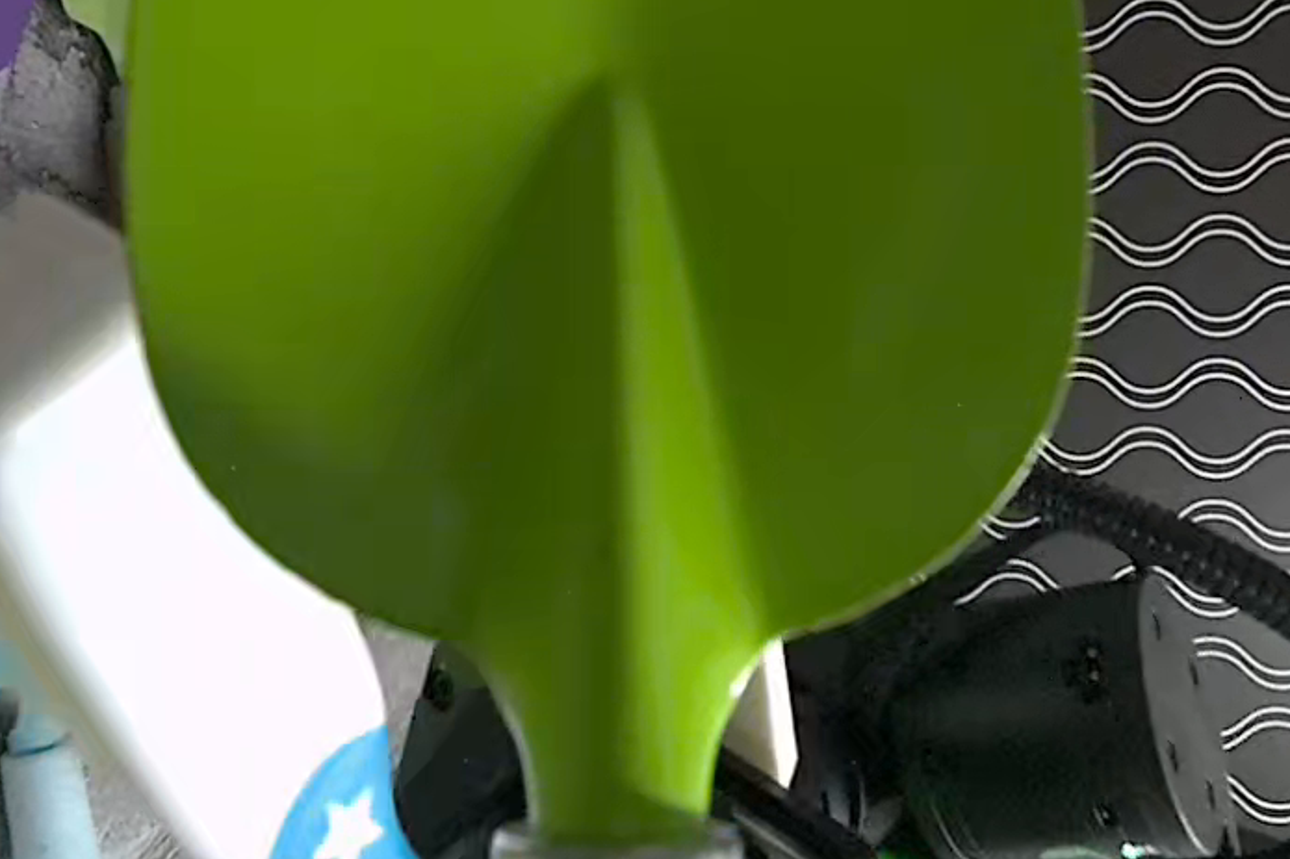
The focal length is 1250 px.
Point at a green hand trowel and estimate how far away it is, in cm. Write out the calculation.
Position in the image: (602, 104)
Endpoints: (158, 384), (1060, 384)
Size in the image = 1060 − 158 = 902 px
True size ≈ 6.7 cm
Depth = focal length × true size ÷ size in the image = 1250 × 6.7 ÷ 902 = 9.3 cm
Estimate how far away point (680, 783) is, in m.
0.087
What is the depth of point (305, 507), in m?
0.094
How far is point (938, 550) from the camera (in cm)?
9.5
